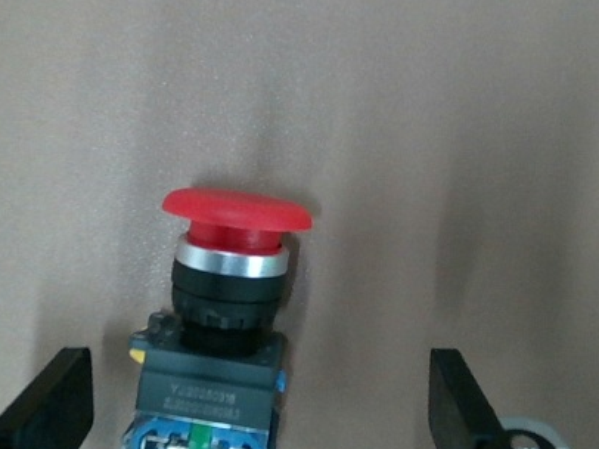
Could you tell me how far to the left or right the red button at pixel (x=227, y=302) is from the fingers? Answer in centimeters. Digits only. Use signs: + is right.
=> -0.8
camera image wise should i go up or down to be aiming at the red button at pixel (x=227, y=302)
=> up
